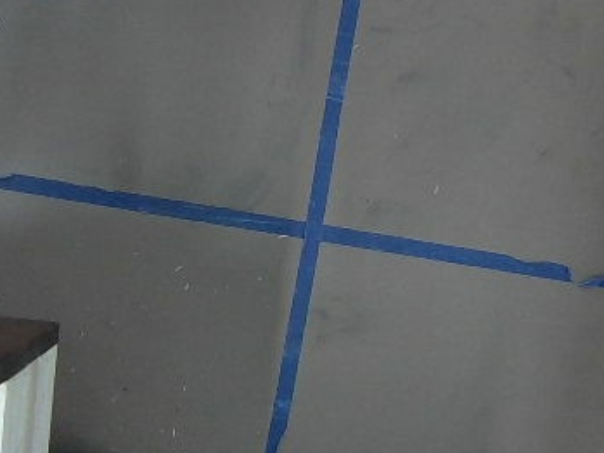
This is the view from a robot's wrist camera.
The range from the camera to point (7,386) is 31 centimeters.
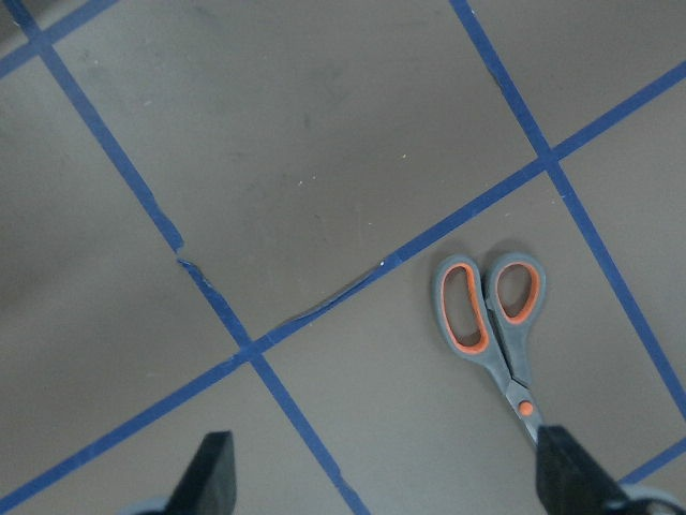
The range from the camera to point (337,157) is 32 centimeters.
